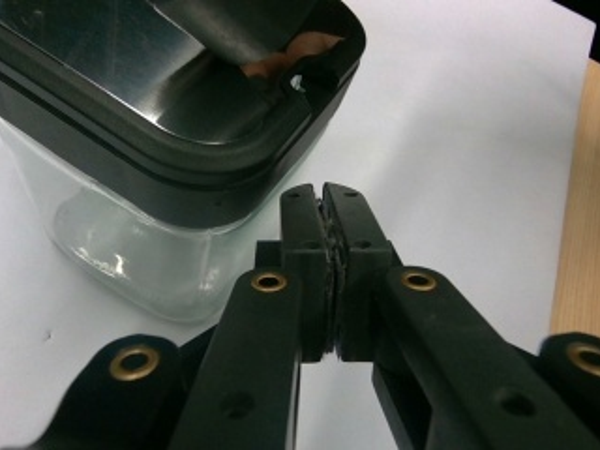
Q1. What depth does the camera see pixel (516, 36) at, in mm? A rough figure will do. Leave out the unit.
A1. 337

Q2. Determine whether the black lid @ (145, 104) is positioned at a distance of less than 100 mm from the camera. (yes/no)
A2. yes

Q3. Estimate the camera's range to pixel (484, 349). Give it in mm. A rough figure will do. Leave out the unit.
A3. 51

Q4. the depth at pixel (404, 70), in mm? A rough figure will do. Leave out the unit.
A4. 266

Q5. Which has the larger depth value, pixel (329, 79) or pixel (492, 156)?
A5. pixel (492, 156)

